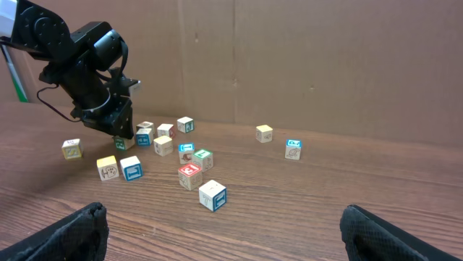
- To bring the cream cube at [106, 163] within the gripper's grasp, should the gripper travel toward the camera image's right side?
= no
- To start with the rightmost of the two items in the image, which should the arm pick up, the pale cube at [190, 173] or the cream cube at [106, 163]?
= the pale cube
